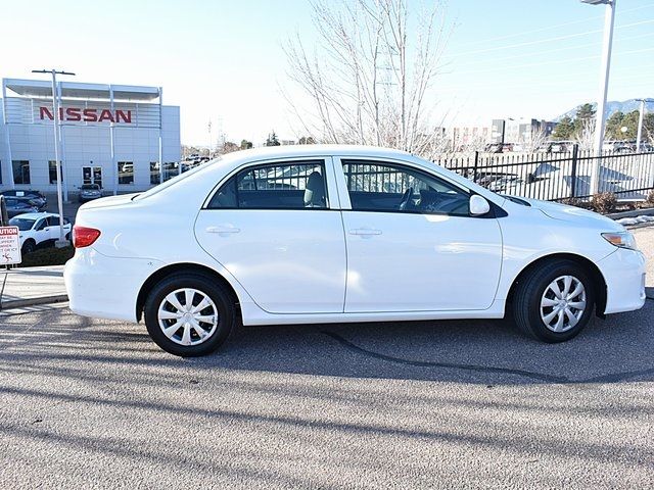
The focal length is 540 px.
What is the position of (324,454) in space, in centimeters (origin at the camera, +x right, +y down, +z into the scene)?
(-1, 115, 296)

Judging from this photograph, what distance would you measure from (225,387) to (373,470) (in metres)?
1.40

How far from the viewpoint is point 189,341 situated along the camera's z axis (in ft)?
14.1

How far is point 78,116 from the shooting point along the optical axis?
43219 mm

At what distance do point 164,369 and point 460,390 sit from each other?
2209mm

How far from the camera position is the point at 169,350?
14.1 feet

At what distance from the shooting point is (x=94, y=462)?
288 centimetres

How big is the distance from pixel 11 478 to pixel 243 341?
86.2 inches

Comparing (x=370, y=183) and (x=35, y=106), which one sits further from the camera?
(x=35, y=106)

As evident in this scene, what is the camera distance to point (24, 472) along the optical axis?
9.16 ft

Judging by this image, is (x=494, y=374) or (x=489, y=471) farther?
(x=494, y=374)

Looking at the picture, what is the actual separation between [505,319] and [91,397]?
367cm

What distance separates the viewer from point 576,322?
455 cm

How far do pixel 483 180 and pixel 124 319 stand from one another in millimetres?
9596

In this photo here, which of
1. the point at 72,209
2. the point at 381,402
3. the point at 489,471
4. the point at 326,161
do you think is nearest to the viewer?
the point at 489,471

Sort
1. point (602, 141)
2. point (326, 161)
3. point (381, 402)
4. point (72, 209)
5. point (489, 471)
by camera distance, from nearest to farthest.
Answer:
point (489, 471), point (381, 402), point (326, 161), point (602, 141), point (72, 209)

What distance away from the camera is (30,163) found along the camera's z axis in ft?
145

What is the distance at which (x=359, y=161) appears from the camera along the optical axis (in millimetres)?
4496

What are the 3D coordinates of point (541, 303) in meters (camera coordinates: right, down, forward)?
(1.77, 0.49, 4.46)

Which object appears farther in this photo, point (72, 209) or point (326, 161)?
point (72, 209)

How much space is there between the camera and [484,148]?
67.3ft

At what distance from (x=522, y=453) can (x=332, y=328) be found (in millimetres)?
2329

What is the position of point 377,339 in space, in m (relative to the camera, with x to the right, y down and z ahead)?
(0.44, 0.83, 4.72)
